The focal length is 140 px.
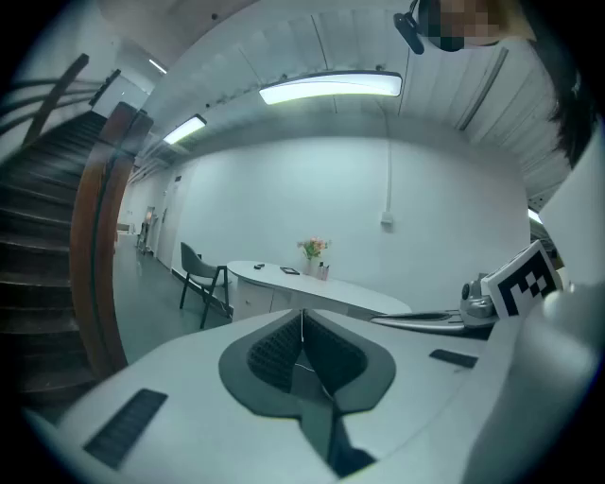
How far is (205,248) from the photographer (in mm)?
1821

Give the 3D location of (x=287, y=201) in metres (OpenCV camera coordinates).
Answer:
(-0.146, -0.385, 1.442)

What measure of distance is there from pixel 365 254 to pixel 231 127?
2.774 m

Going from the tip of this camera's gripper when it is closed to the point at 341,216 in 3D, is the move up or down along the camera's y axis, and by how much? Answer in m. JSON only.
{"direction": "up", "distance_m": 0.254}

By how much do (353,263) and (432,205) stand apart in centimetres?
90.2

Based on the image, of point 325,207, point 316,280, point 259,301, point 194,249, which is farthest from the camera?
point 194,249

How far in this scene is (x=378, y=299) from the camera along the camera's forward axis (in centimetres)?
82.2

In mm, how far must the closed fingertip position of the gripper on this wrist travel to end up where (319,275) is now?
1014

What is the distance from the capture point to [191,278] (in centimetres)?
129.8

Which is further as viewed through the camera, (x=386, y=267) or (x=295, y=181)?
(x=295, y=181)

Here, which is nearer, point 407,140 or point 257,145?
point 407,140

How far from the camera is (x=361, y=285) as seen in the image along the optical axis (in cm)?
114.2

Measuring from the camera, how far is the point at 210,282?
1.275 meters

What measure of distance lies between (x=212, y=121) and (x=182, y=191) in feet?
4.725

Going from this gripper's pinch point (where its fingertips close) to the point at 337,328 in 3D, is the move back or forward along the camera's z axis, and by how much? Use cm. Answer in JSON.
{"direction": "back", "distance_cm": 3.4}

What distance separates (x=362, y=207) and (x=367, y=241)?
0.307 m

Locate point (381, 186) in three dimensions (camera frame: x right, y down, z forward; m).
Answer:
(0.724, -0.479, 1.168)

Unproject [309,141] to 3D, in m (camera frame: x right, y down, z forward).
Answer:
(0.087, -1.125, 1.459)

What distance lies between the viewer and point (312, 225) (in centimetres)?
132.9

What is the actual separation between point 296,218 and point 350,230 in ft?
1.713

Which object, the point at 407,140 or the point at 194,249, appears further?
the point at 194,249

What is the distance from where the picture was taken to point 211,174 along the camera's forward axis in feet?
6.514

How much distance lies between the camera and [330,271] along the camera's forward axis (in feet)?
4.056

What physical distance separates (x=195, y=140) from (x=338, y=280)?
3.669 metres

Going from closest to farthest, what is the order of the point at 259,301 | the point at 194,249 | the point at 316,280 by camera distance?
the point at 259,301 < the point at 316,280 < the point at 194,249

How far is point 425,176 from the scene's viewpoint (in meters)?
1.033

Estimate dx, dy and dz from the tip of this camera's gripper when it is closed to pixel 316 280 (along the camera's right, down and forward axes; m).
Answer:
(0.098, 0.257, 0.938)
